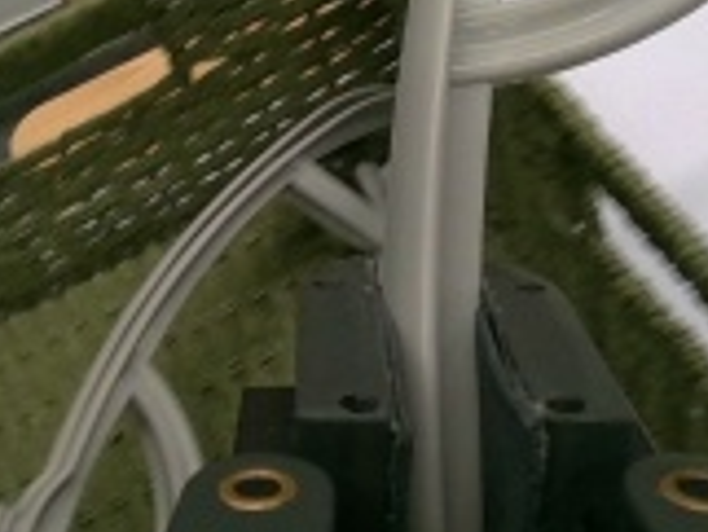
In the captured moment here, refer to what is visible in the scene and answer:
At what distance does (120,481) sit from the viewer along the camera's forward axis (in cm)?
33.2

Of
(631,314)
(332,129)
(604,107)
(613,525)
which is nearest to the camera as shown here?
(613,525)

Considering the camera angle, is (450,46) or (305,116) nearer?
(450,46)

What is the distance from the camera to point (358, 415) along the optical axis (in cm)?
8.1

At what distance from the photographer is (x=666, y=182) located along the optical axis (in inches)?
14.56

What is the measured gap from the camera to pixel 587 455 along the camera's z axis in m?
0.080

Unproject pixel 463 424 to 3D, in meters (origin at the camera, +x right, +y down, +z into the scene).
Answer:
(0.011, 0.016, 0.096)

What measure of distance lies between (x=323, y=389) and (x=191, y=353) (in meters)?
0.279

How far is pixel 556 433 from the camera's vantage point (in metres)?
0.080

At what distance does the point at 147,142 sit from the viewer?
366mm

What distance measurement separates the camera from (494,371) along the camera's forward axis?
0.090m

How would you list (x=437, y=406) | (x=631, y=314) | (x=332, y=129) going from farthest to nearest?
1. (x=332, y=129)
2. (x=631, y=314)
3. (x=437, y=406)

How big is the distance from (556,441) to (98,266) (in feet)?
1.094

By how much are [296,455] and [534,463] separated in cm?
2.0

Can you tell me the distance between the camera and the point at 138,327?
28.9 centimetres

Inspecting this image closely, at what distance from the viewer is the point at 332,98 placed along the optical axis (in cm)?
38.4

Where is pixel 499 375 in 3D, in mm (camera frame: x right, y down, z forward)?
(14, 10, 90)

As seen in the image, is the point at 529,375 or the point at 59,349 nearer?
the point at 529,375

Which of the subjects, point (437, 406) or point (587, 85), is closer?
point (437, 406)

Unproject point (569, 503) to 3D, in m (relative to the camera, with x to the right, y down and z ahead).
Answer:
(0.018, 0.020, 0.081)

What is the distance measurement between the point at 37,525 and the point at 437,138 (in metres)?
0.206

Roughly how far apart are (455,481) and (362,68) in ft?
1.010

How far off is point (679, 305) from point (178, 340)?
18.3 centimetres
